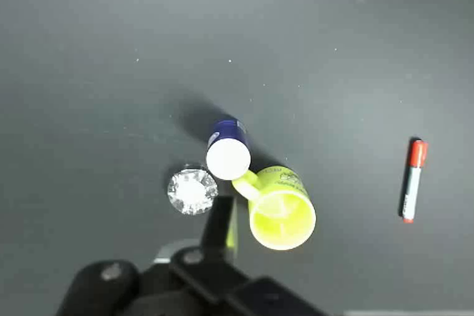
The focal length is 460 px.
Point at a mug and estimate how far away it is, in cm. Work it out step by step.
Position in the image: (271, 188)
Opposite edges: (262, 170), (293, 247)
Size in the image = √((293 - 262)² + (247 - 170)²) = 83 px
Real size ≈ 11.7 cm
Depth = focal length × real size / size in the image = 460 × 11.7 / 83 = 64.8 cm
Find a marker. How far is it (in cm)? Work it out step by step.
Position in the image: (419, 148)
Opposite edges: (406, 222), (420, 140)
Size in the image = √((420 - 406)² + (222 - 140)²) = 83 px
Real size ≈ 13.2 cm
Depth = focal length × real size / size in the image = 460 × 13.2 / 83 = 73.2 cm
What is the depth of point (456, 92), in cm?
66.6
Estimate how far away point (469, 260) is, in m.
0.772
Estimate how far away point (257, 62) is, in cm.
62.2
